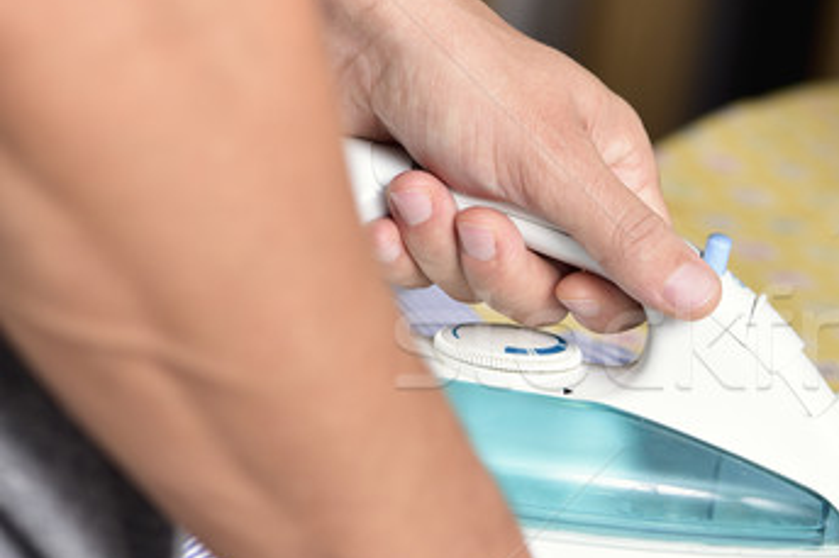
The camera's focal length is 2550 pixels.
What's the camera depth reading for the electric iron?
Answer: 33.5 inches
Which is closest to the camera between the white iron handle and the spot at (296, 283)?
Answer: the spot at (296, 283)
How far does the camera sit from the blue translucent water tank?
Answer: 33.3 inches
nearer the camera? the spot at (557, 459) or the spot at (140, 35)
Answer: the spot at (140, 35)
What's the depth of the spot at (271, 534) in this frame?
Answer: 23.7 inches
